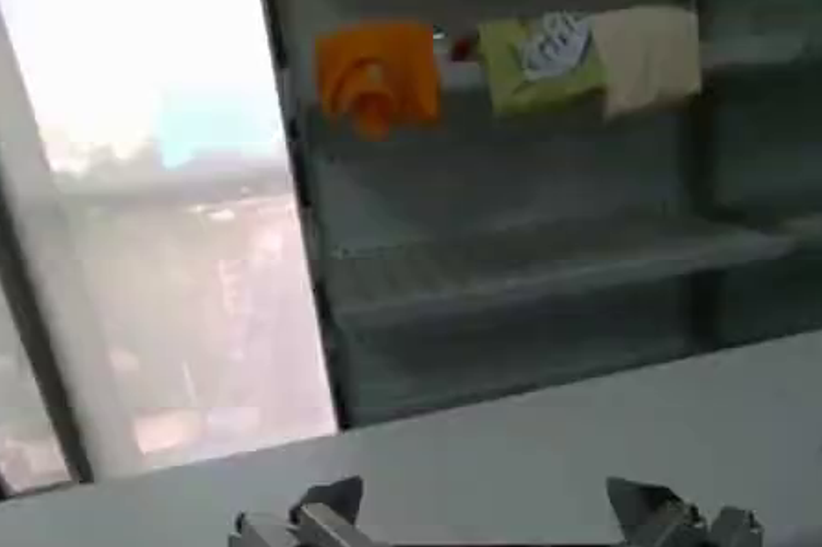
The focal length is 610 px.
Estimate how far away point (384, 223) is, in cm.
136.2
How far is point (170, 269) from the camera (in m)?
1.504
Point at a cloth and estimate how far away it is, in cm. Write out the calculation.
Position in the image: (376, 56)
Edges: (320, 88), (437, 72)
Span in pixels = √((437 - 320)² + (88 - 72)²) = 118 px
Actual span ≈ 17.9 cm
Depth = focal length · actual span / span in pixels = 610 · 17.9 / 118 = 92.5 cm
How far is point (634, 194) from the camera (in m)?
1.486
